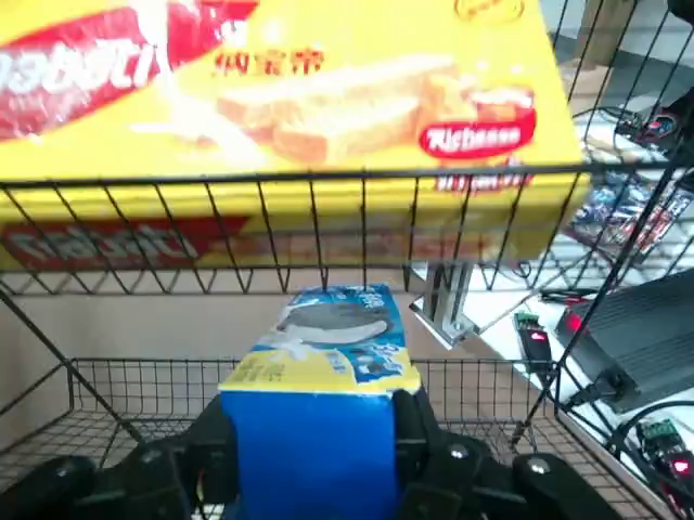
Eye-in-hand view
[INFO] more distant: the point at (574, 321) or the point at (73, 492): point at (574, 321)
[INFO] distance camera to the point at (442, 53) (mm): 126
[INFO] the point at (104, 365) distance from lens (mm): 527
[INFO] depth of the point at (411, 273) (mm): 629
